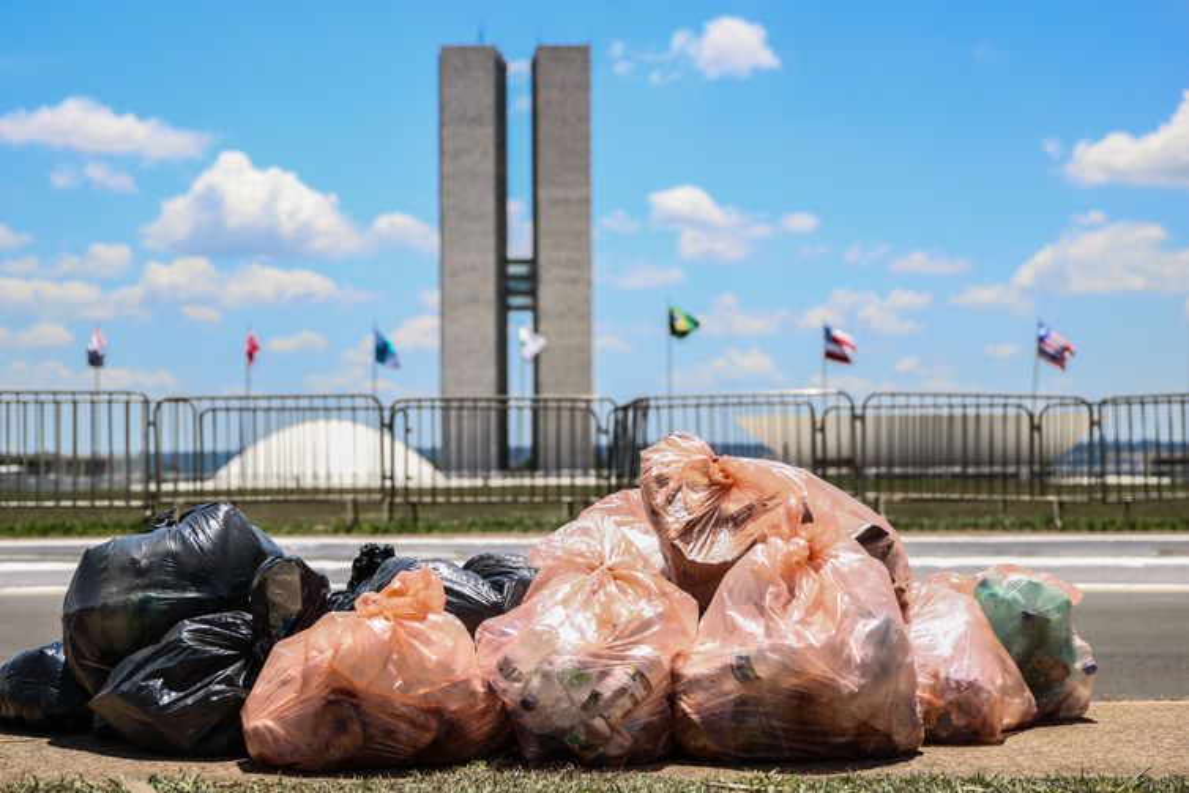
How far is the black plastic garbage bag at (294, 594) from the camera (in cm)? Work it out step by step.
Opposite edges: (275, 556), (275, 643)
Physical span ≈ 31.0 cm
Apparent span = 643 - 556 = 87 px
Focal length ≈ 1430 px
Depth = focal length · physical span / apparent span = 1430 · 31.0 / 87 = 509.5 cm
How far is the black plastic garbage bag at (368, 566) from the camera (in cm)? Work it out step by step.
Opposite edges: (346, 587), (392, 545)
Physical span ≈ 25.6 cm
Apparent span = √((392 - 346)² + (587 - 545)²) = 62 px
Depth = focal length · physical span / apparent span = 1430 · 25.6 / 62 = 590.5 cm
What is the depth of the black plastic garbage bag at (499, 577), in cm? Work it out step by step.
Opposite edges: (472, 556), (518, 605)
Physical span ≈ 26.6 cm
Apparent span = √((518 - 472)² + (605 - 556)²) = 67 px
Depth = focal length · physical span / apparent span = 1430 · 26.6 / 67 = 567.7 cm
